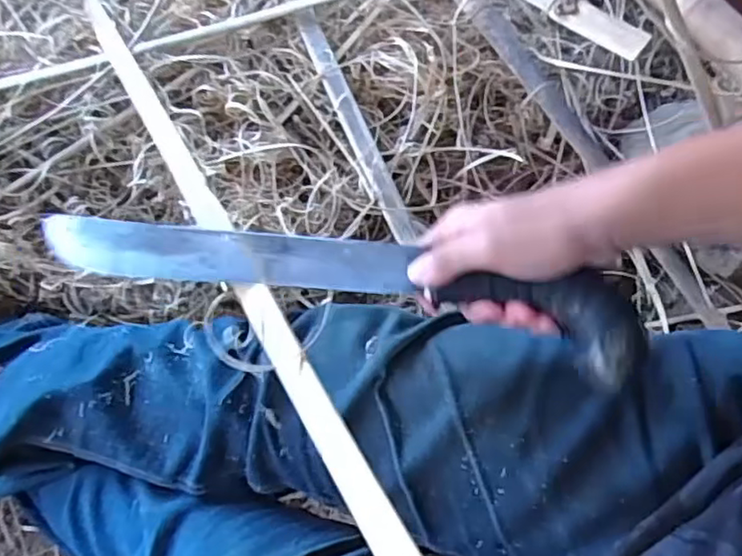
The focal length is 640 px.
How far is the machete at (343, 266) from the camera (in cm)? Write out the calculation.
Edges: (45, 217), (645, 350)
Actual size ≈ 38.0 cm
Apparent size = √((645 − 45)² + (350 − 217)²) = 615 px
Distance from the camera = focal length × actual size ÷ apparent size = 640 × 38.0 ÷ 615 = 39.5 cm
